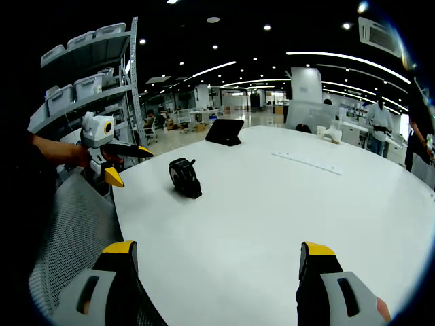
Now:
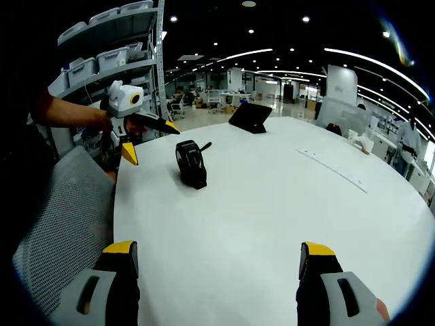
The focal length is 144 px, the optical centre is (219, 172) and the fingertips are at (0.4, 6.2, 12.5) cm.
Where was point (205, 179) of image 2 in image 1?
[200, 189]
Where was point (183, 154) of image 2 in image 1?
[178, 170]
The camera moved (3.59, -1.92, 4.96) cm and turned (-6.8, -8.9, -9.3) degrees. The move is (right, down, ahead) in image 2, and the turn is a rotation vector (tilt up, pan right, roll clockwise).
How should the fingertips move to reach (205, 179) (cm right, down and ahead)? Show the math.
In image 1: (200, 189)
Lens distortion: small
Without the rotation = (200, 189) rotated by (6.8, 8.9, 9.3) degrees = (221, 170)
Shift in x = 221 - 205 = 16 px
Pixels from centre = 221 - 219 = 2 px
Depth = (focal length × move right - pixels from centre × move ahead) / shift = (144 × 3.59 - 2 × 4.96) / 16 = (516.96 - 9.92) / 16 = 507.04 / 16 = 31.7 cm
Right of the camera = (x - centre x) × depth / focal length = (205 - 219) × 31.7 / 144 = -3.1 cm
Down from the camera = (y - centre y) × depth / focal length = (179 - 172) × 31.7 / 144 = 1.5 cm
From the fingertips = (right, down, depth) - fingertips = (-3.1, 1.5, 31.7) - (0.4, 6.2, 12.5) = (-3.5, -4.7, 19.2) cm
Between the fingers? no
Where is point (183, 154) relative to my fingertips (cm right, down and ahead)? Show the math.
In image 1: (178, 170)
Lens distortion: small
Without the rotation = (178, 170) rotated by (6.8, 8.9, 9.3) degrees = (203, 148)
Shift in x = 203 - 183 = 20 px
Pixels from centre = 203 - 219 = -16 px
Depth = (focal length × move right - pixels from centre × move ahead) / shift = (144 × 3.59 - (-16) × 4.96) / 20 = (516.96 - (-79.36)) / 20 = 596.32 / 20 = 29.8 cm
Right of the camera ≈ -7.6 cm
Down from the camera ≈ -3.9 cm
From the fingertips = (right, down, depth) - fingertips = (-7.6, -3.9, 29.8) - (0.4, 6.2, 12.5) = (-8.0, -10.1, 17.3) cm
Between the fingers? no
